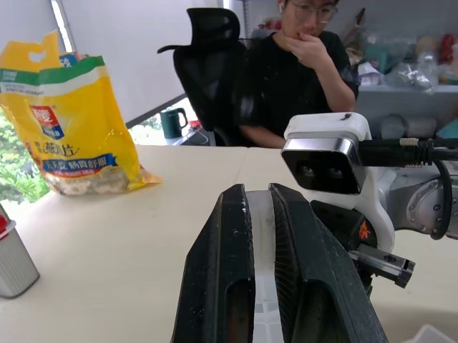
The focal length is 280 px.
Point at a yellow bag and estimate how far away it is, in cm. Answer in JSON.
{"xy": [62, 111], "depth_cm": 44.9}
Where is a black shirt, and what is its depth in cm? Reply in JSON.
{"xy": [277, 89], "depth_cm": 96.4}
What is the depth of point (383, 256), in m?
0.154
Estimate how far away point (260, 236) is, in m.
0.086
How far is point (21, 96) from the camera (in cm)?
46.3
